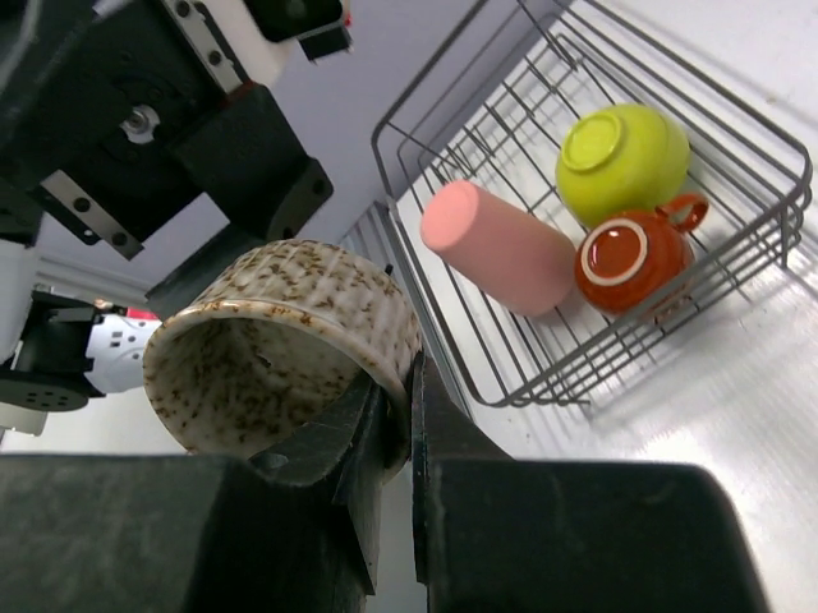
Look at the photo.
1. How long is the salmon-pink cup located at 504,249 at its longest point? Give it in inches. Reply in plain English.
Around 6 inches long.
2. Tell me how far into the scene the salmon-pink cup located at 504,249 sits, measured from the camera. Give it in inches. Reply in plain English.
16 inches from the camera.
3. How much is the width of the salmon-pink cup located at 504,249? Give it in inches. Reply in plain English.
About 3 inches, judging by the image.
4. Find the distance between the speckled beige cup located at 302,313 and the camera. Give it in inches. Reply in plain English.
The depth is 4 inches.
